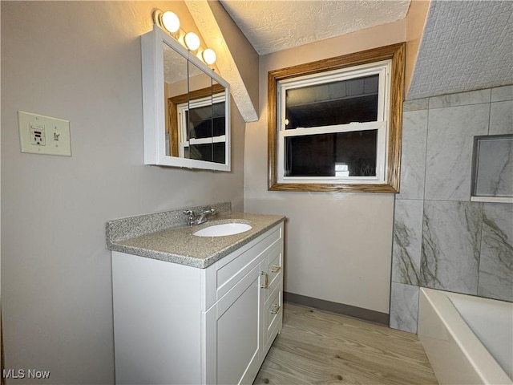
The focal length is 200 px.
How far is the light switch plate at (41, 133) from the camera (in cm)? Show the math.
Edge pixels: (18, 133), (70, 133)
Physical size: about 18.1 cm
Size in the image = 70 - 18 = 52 px
Distance from the camera = focal length * physical size / size in the image = 200 * 18.1 / 52 = 69.6 cm
